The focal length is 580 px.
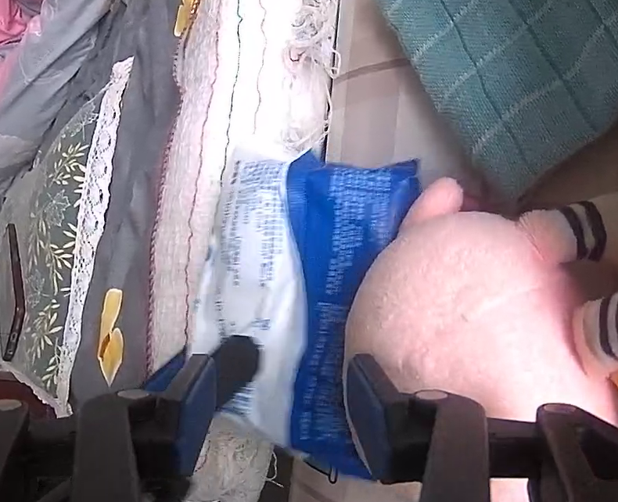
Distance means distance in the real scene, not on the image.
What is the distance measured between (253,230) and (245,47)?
11.5cm

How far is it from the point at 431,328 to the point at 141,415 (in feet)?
0.29

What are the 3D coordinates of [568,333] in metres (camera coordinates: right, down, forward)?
(0.071, 0.023, 0.148)

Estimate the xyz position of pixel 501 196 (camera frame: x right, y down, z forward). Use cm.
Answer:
(7.7, -2.1, 22.4)

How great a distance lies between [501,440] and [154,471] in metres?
0.06

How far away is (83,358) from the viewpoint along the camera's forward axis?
0.43 meters

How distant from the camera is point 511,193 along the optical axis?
0.21 metres

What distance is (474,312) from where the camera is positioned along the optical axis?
6.10 inches

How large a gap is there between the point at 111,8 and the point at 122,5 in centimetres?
11.4

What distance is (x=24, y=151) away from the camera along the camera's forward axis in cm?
101.7

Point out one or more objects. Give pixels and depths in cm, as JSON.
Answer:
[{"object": "pink plush toy", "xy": [475, 319], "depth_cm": 15.4}]

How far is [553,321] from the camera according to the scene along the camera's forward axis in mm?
150

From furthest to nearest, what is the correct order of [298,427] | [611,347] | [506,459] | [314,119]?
[314,119], [298,427], [611,347], [506,459]

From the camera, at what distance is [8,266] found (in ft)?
1.98

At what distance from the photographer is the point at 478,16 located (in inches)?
8.92

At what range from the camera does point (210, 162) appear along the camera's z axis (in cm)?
29.1

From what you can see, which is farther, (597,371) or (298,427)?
(298,427)

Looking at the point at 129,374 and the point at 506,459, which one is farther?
the point at 129,374
